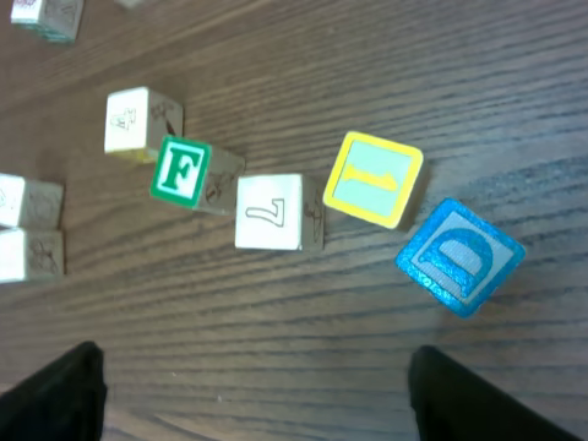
To touch the yellowish cube located at (377, 165), the robot must shift its gripper 40 mm right, 29 mm up and 66 mm forward.
To be in line with the cream cube located at (279, 218), the fingertips should slide 5 mm right.
In the tool frame, the up-or-down offset from the tool line to the blue end block located at (459, 257) is 6 mm up.
